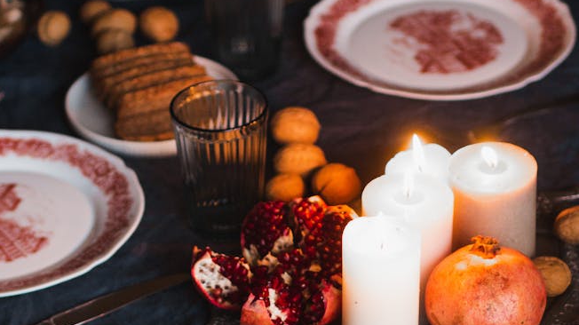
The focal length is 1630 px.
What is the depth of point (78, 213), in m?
1.36
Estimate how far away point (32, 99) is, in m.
1.54
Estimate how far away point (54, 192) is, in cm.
138.6
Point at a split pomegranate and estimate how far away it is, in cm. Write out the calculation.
Location: (281, 266)
Endpoints: (215, 305), (354, 217)
Apparent span = sqrt((354 - 215)^2 + (305 - 217)^2) = 165 px
Real span: about 11.9 cm
Depth = focal length * real span / apparent span = 1630 * 11.9 / 165 = 117.6 cm
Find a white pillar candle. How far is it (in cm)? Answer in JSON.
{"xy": [380, 297], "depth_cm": 109.9}
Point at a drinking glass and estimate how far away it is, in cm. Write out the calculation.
Location: (219, 151)
Endpoints: (219, 81), (222, 234)
Apparent span = sqrt((222 - 219)^2 + (234 - 81)^2) = 153 px
Real span: about 12.4 cm
Depth = focal length * real span / apparent span = 1630 * 12.4 / 153 = 132.1 cm
